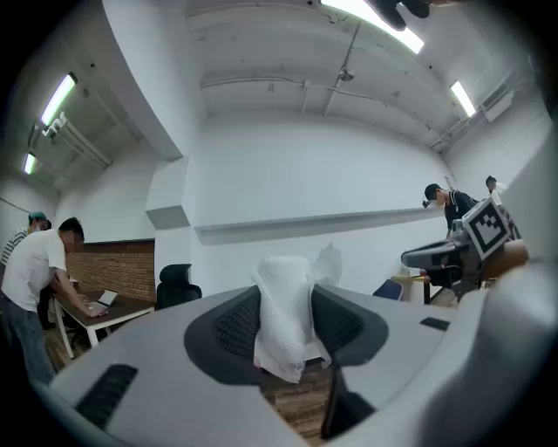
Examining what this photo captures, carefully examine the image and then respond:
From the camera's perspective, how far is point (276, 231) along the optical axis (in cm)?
124.8

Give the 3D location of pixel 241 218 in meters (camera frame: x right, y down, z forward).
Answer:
(-0.326, -0.035, 1.078)

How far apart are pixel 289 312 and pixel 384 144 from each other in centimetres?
266.1

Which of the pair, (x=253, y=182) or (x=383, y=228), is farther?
(x=383, y=228)

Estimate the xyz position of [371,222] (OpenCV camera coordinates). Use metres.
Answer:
(1.088, -0.009, 1.391)

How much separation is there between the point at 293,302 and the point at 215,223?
109.9 cm

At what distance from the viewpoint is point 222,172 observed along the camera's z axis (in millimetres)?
1181

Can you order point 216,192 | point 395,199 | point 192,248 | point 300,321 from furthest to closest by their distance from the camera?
point 395,199, point 216,192, point 192,248, point 300,321

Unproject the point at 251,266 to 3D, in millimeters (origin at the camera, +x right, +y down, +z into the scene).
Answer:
(-262, 395, 1135)

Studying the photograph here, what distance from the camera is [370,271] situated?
122.2 cm

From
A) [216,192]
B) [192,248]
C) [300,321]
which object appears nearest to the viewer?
[300,321]

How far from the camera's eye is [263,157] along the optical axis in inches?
50.04

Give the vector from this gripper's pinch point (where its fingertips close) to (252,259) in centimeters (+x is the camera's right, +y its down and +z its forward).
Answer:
(-26.4, 28.1, 104.3)

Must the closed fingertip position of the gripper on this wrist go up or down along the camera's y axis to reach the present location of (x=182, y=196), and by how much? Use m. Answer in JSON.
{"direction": "up", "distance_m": 0.261}

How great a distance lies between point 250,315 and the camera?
0.089 m

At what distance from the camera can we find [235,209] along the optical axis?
109.6cm

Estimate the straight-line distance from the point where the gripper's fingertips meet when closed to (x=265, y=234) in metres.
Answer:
1.131

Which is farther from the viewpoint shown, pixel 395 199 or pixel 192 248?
pixel 395 199

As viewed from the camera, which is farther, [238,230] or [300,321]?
[238,230]

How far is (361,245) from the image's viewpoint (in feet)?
4.247

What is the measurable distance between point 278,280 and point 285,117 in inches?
80.26

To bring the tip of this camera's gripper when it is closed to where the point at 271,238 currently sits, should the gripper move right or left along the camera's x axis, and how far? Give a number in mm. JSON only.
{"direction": "left", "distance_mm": 94}

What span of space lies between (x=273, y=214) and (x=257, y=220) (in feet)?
0.469

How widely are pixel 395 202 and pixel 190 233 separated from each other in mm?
2231

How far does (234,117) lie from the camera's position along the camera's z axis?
1434 millimetres

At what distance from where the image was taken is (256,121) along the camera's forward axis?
4.696ft

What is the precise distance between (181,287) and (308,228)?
1183 millimetres
